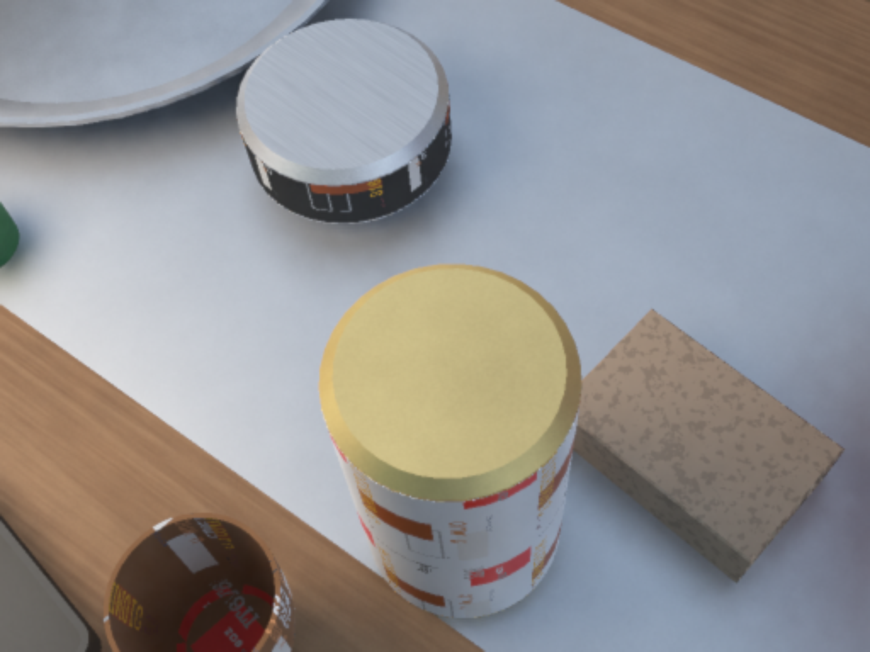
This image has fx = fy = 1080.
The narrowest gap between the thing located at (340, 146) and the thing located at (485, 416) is 9.8cm.
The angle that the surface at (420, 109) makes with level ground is 0°.
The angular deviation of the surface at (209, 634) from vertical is 90°.
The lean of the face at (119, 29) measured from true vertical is 90°.
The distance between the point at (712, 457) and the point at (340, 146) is 17.9cm.
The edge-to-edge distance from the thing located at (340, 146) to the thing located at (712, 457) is 10.6cm.
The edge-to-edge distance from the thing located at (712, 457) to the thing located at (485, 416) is 1.4cm.
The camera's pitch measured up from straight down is 29°.
